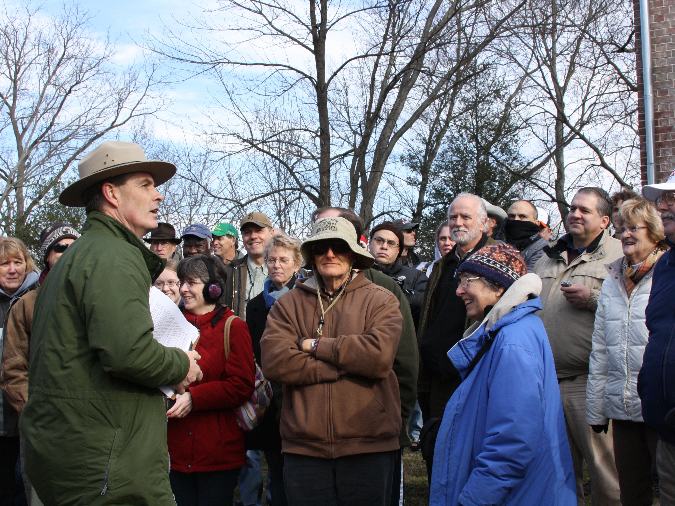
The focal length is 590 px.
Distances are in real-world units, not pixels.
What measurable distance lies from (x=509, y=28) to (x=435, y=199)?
22.4 ft

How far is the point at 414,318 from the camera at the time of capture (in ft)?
18.9

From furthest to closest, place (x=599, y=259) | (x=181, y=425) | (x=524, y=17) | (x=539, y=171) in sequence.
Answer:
1. (x=539, y=171)
2. (x=524, y=17)
3. (x=599, y=259)
4. (x=181, y=425)

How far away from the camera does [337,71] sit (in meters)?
11.0

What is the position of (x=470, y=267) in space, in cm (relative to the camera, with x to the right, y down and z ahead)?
(63, 7, 277)

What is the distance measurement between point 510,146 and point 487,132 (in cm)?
79

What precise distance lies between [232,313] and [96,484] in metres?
1.85

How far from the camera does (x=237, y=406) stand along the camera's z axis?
365 centimetres

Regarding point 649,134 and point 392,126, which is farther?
point 392,126

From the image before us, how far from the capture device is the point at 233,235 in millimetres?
7091

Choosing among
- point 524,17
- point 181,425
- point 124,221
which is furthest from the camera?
point 524,17

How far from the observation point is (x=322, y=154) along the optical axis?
11.5m

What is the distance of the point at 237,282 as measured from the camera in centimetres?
600

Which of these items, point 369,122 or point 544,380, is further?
point 369,122

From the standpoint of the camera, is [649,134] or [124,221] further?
[649,134]

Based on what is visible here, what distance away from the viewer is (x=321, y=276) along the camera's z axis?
346 centimetres

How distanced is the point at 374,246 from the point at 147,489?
3751 mm

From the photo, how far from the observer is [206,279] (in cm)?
385

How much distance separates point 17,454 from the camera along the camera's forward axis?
14.5ft

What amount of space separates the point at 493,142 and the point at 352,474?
1487 cm

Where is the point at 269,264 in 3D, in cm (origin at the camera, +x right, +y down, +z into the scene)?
(-55, 9, 468)

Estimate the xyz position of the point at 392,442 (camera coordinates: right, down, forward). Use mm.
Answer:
(288, 1002, 3097)

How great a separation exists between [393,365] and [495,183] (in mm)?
13768
